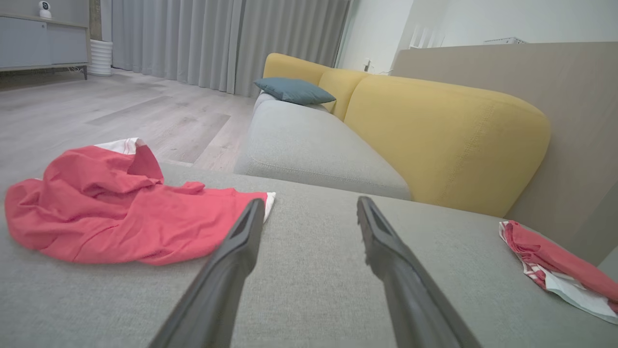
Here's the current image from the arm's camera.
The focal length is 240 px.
Question: the depth at point (403, 307), in meters?
Answer: approximately 0.06 meters

Question: Point (335, 95) and point (310, 68): distance, in meters?
Answer: approximately 1.02 meters

Question: Tell me the distance from the viewpoint to point (310, 68). I need it in meters.
Answer: approximately 2.72 meters

Question: For this image, determine the depth of point (335, 95). I need it in meters.
Answer: approximately 1.93 meters

Question: Please compute the straight-line distance between point (403, 307) and point (344, 297). I need it in meters.
Answer: approximately 0.21 meters

